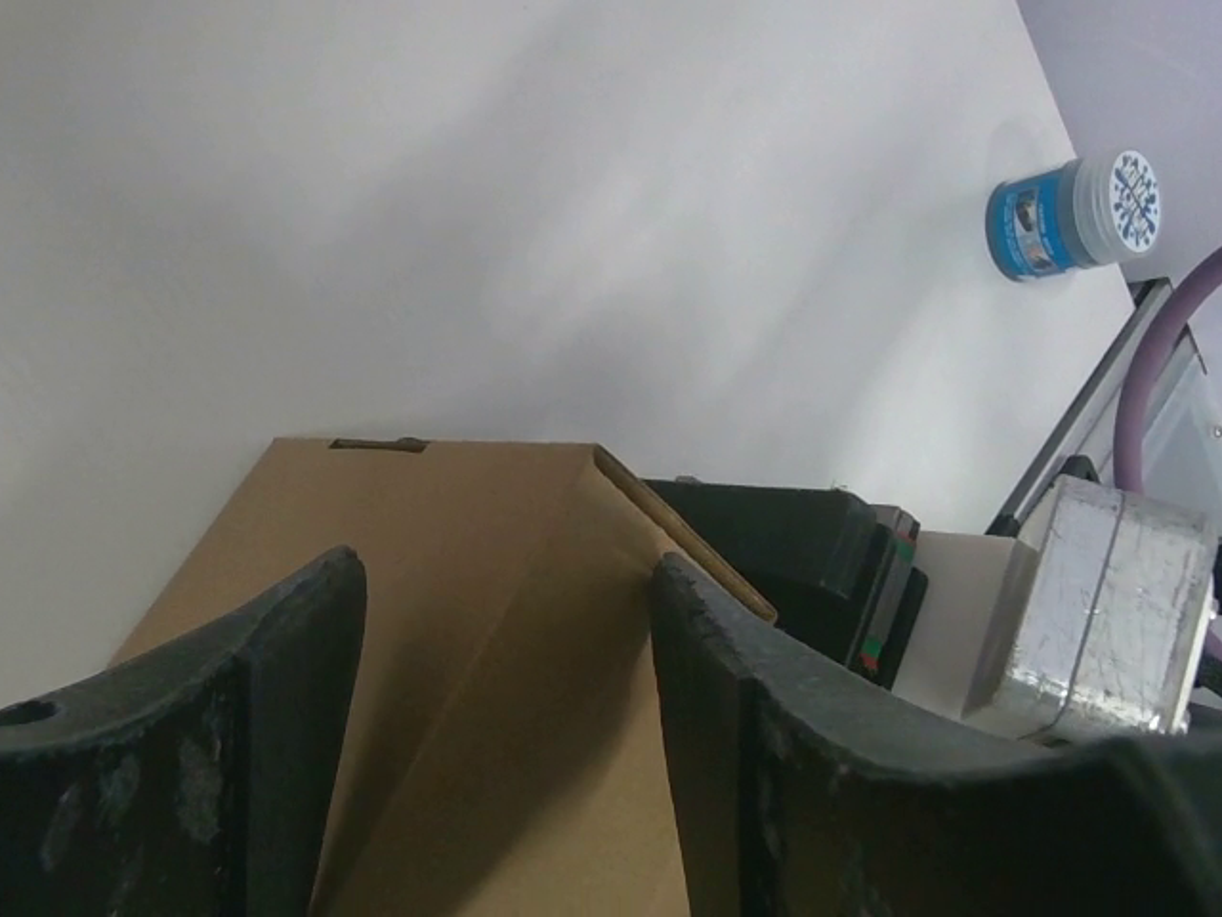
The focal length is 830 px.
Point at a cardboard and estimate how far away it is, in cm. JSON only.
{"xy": [501, 807], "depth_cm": 12.7}
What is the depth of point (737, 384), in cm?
39.2
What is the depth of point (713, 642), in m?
0.10
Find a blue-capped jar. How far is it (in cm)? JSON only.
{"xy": [1075, 218], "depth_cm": 45.2}
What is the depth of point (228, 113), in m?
0.27
